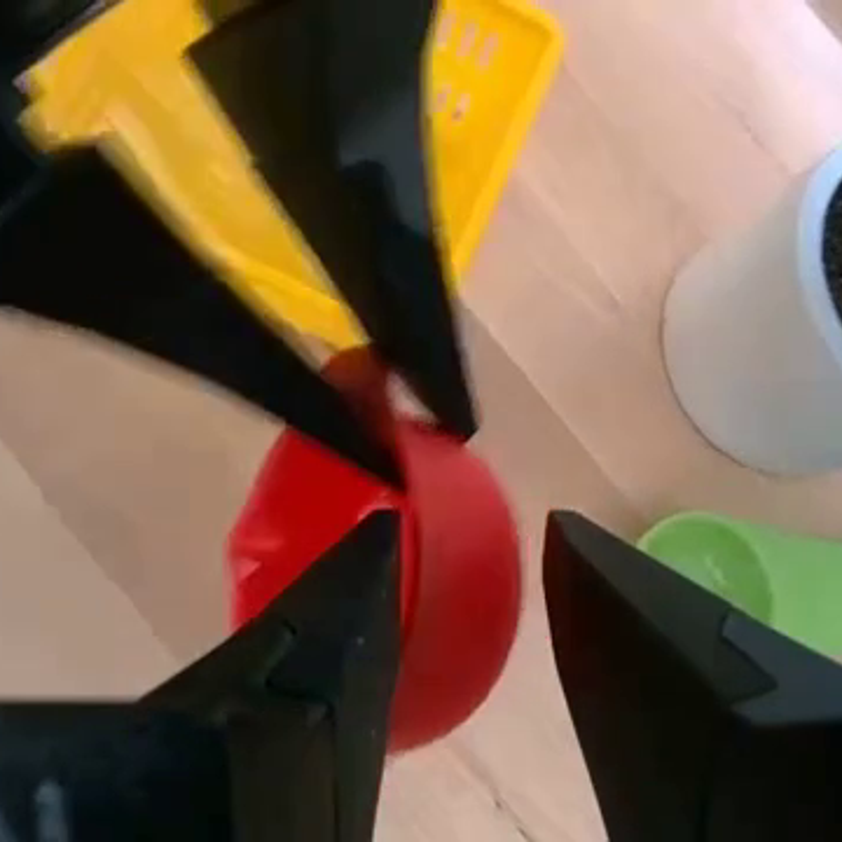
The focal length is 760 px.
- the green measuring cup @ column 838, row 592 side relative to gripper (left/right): Right.
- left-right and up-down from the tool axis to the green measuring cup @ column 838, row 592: Right by 13 centimetres; down by 8 centimetres.
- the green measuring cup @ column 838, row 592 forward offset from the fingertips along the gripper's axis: 11 centimetres.
